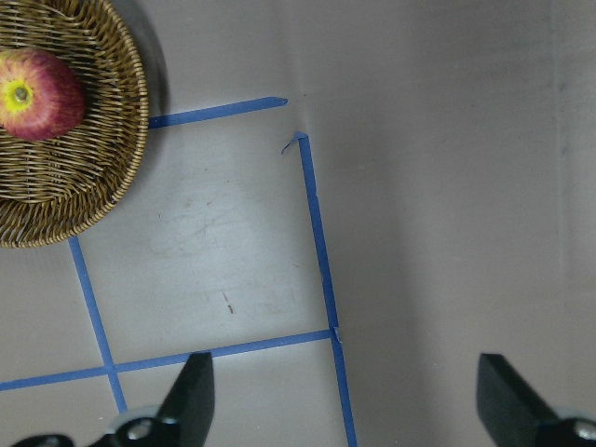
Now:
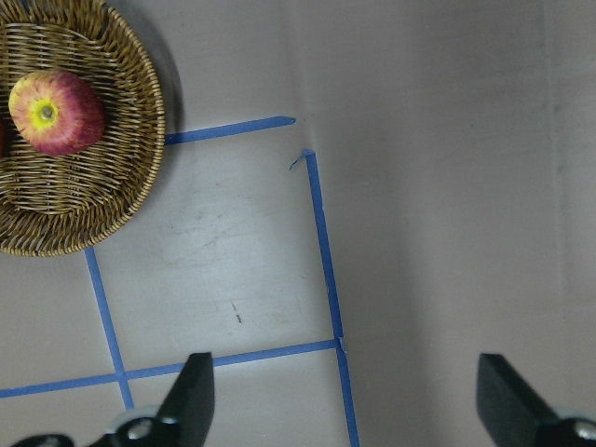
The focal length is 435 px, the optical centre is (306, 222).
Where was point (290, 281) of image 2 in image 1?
[283, 270]
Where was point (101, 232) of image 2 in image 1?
[83, 221]
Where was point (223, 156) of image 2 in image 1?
[211, 140]
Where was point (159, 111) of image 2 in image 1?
[142, 92]
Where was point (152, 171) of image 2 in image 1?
[135, 157]
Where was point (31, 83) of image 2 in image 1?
[2, 62]
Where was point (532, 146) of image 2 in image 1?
[535, 127]
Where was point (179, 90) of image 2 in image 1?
[163, 70]
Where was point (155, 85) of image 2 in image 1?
[137, 64]
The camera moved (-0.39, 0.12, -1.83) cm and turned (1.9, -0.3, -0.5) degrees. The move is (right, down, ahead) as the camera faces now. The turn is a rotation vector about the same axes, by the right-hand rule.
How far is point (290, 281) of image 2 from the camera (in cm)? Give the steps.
Match in image 1: (283, 270)
Lens distortion: small
Corrected for the turn = (283, 270) rotated by (-1.9, 0.3, 0.5) degrees = (285, 284)
Shift in x = 285 - 290 = -5 px, too small to triangulate
Depth by eye: about 44.7 cm
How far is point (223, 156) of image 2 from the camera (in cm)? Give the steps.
Match in image 1: (211, 140)
Lens distortion: small
Corrected for the turn = (211, 140) rotated by (-1.9, 0.3, 0.5) degrees = (215, 154)
Shift in x = 215 - 223 = -8 px, too small to triangulate
Depth by eye: about 42.1 cm
